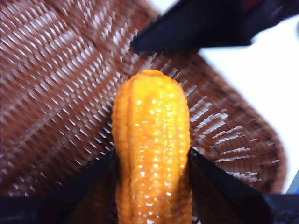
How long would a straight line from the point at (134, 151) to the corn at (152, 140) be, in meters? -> Around 0.011 m.
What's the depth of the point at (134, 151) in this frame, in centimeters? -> Around 11.3 cm.
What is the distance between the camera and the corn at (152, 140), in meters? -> Around 0.112 m.
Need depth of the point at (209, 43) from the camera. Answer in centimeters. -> Around 15.2 cm.
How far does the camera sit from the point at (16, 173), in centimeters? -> Around 16.2 cm.
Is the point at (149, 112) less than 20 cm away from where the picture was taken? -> Yes.
